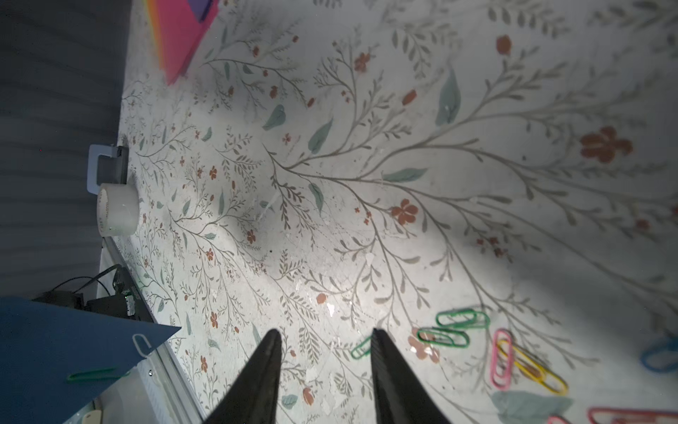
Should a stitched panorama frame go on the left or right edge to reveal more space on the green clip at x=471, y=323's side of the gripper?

right

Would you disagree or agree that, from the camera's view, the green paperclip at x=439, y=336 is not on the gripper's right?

disagree

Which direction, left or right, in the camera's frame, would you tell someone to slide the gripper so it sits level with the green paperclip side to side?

right

